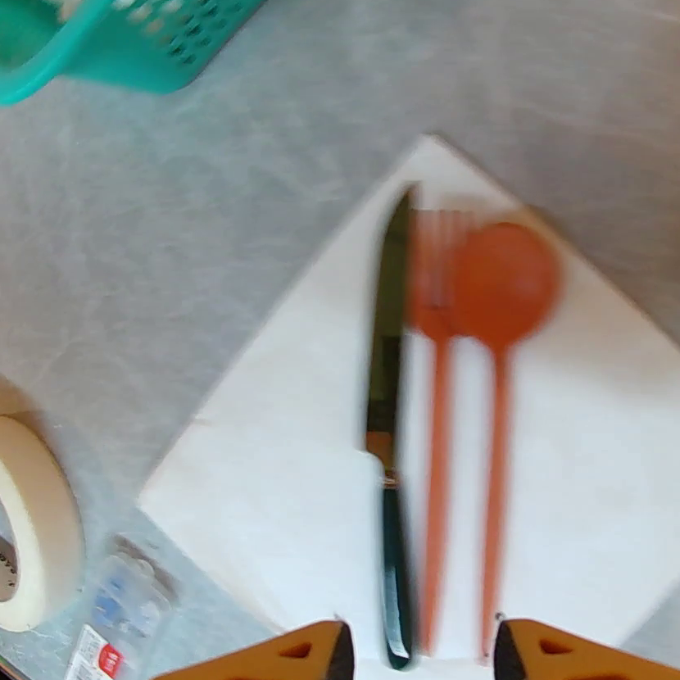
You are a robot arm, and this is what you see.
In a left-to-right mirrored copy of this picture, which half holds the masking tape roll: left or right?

Right.

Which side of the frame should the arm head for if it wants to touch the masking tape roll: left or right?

Left.

